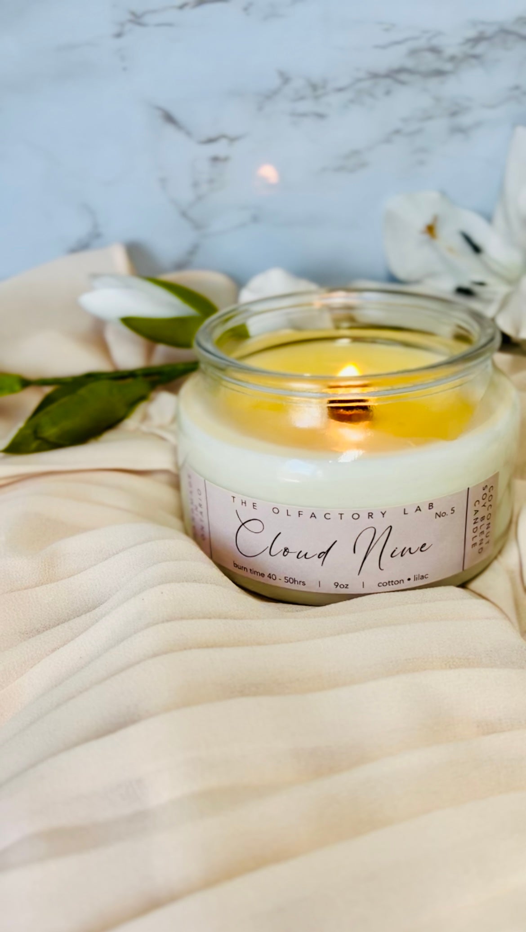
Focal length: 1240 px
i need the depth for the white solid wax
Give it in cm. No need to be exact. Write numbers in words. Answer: Thirty-five centimetres
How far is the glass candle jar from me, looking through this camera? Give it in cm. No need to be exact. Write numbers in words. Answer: Thirty-five centimetres
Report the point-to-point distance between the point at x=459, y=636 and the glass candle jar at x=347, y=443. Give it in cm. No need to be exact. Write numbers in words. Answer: Six centimetres
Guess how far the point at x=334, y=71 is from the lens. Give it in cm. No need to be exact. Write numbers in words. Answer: Forty-four centimetres
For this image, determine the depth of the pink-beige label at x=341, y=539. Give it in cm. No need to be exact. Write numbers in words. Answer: Thirty-five centimetres
